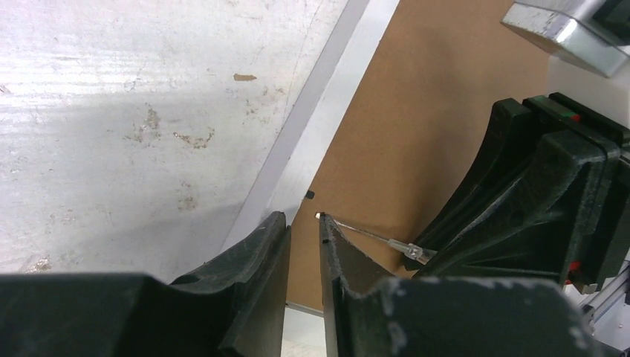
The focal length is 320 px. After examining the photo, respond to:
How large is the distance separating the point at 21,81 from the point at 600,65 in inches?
8.98

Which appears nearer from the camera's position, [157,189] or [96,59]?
[96,59]

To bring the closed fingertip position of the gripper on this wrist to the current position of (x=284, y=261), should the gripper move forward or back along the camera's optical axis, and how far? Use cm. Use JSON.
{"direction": "back", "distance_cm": 2.6}

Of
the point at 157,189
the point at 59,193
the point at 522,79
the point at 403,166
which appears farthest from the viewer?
the point at 522,79

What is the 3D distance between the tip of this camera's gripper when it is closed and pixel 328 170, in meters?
0.044

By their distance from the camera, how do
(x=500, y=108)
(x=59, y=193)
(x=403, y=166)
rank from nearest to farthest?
(x=59, y=193) → (x=500, y=108) → (x=403, y=166)

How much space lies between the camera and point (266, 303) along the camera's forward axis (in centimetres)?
8.4

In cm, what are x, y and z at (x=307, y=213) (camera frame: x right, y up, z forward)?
(-0.3, -1.7, 18.2)

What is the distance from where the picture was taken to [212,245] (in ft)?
0.566

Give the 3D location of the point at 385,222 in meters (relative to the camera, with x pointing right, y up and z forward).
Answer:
(0.046, -0.025, 0.207)

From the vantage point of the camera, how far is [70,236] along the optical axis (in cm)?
13.8

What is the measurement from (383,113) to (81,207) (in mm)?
166

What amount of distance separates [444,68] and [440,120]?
0.118 feet

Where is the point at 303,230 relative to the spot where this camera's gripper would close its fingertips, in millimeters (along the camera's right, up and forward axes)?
(0, -10, 32)

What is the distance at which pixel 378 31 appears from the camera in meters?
0.181

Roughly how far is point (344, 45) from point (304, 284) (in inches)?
5.28

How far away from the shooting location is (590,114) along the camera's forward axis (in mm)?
146

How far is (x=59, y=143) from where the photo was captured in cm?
13.1

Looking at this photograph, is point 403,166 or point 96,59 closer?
point 96,59

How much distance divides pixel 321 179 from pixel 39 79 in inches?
5.21

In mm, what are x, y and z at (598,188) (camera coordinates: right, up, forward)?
(124, -3, 138)

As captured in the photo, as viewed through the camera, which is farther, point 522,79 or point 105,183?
point 522,79

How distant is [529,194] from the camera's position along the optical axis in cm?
15.6

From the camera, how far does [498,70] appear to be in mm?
260

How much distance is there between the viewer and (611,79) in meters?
0.134

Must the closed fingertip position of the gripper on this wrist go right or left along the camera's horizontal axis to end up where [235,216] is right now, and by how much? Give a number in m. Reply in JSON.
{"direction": "left", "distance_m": 0.038}

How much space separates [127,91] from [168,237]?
71mm
